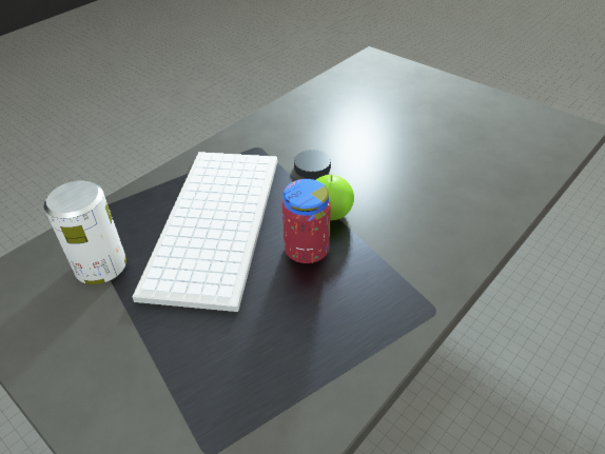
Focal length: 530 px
Of the jar @ [306, 220] and the spot at pixel [278, 181], nearest the camera position is the jar @ [306, 220].
From the lens, the cap @ [312, 163] is about 81.9 centimeters away.
In this image, the depth of the spot at pixel [310, 257] is roughly 67.1 centimeters.
Measured from the camera, the keyboard @ [210, 234] is 70.3 centimeters away.
